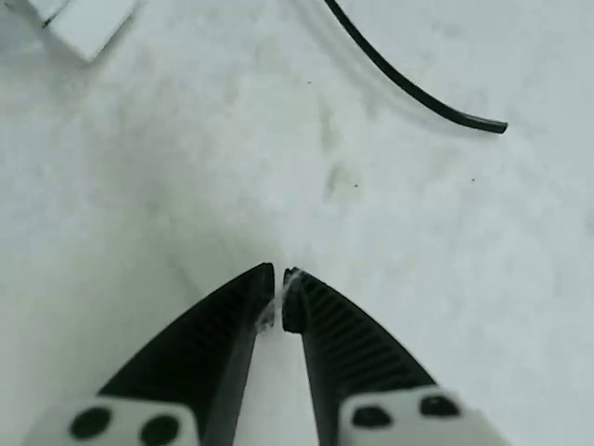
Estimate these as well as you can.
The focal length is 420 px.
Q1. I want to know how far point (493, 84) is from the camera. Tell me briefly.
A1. 191 millimetres from the camera.

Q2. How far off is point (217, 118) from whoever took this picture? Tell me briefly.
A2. 200 millimetres.

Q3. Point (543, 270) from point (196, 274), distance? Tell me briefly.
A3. ~138 millimetres

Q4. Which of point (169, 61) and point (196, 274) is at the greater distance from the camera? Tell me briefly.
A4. It's point (169, 61).

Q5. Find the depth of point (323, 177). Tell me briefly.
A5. Estimated at 185 millimetres.

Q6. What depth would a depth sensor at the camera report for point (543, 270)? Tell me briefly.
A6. Depth: 164 millimetres.

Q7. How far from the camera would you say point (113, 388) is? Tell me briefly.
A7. I'd estimate 82 millimetres.

